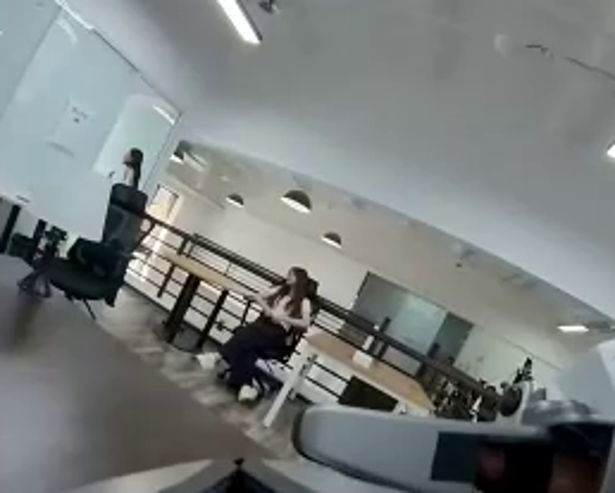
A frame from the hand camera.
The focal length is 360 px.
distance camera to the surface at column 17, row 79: 2.195 metres
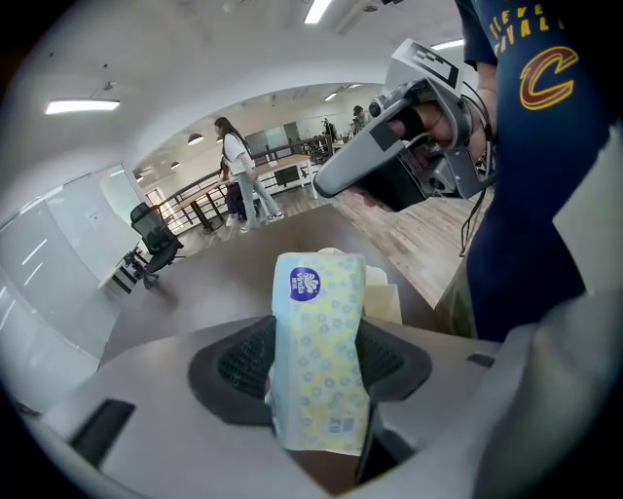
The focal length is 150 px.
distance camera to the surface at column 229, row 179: 2.260 metres
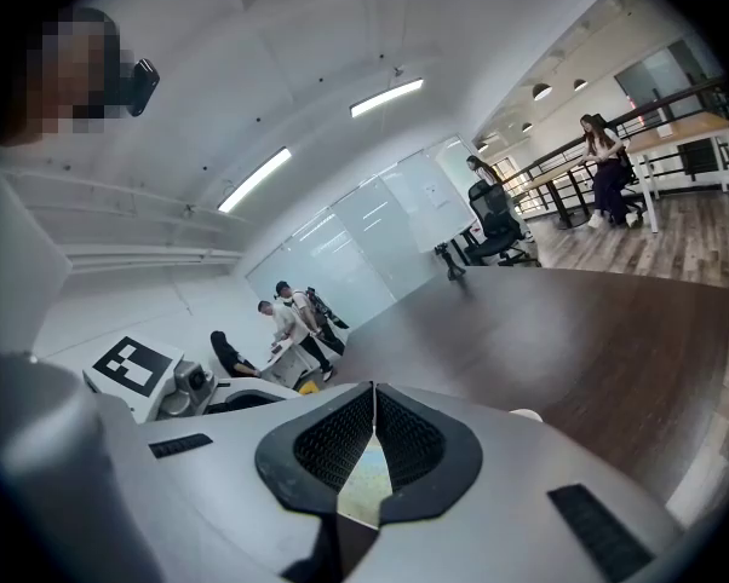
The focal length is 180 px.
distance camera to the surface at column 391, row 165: 2.910 metres
